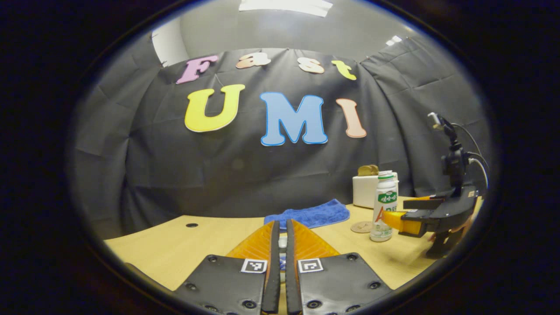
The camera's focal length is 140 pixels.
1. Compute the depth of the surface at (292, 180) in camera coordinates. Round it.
67 cm
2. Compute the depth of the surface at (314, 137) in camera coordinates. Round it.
70 cm
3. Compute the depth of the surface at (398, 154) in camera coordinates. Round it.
66 cm
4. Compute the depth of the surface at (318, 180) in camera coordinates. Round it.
69 cm
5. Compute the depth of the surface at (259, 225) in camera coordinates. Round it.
51 cm
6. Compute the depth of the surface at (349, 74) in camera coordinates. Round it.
82 cm
